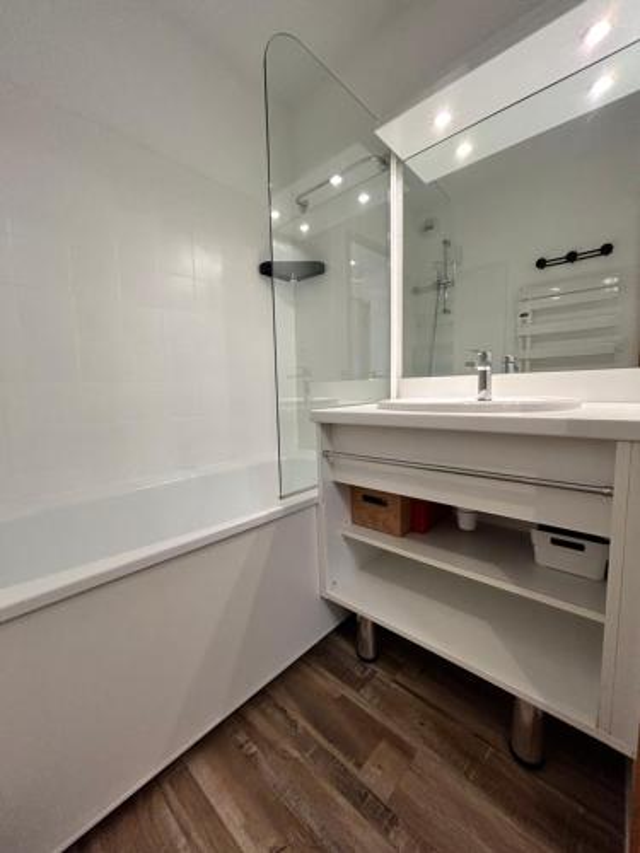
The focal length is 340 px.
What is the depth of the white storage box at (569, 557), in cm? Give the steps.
Opposite edges: (531, 544), (608, 560)
Actual size ≈ 20.7 cm
Apparent size = √((608 − 531)² + (560 − 544)²) = 79 px
Depth = focal length × actual size ÷ apparent size = 340 × 20.7 ÷ 79 = 89.1 cm
